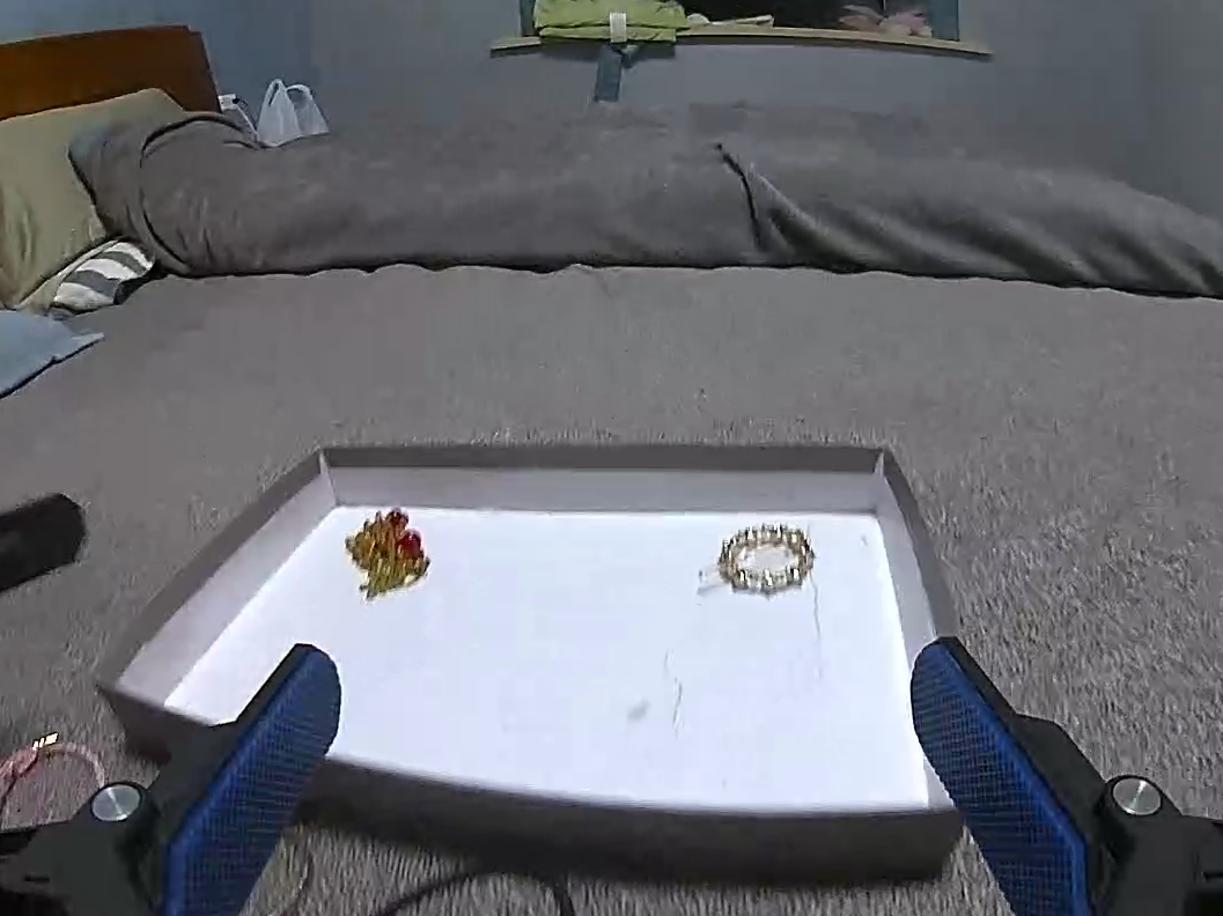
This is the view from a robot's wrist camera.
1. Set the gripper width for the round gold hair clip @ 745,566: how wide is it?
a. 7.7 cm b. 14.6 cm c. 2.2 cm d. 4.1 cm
d
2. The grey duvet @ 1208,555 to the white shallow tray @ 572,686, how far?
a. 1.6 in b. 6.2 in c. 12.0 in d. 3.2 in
c
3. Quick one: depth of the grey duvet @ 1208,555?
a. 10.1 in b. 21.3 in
a
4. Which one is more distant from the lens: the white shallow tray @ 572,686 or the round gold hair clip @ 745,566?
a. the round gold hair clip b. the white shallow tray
a
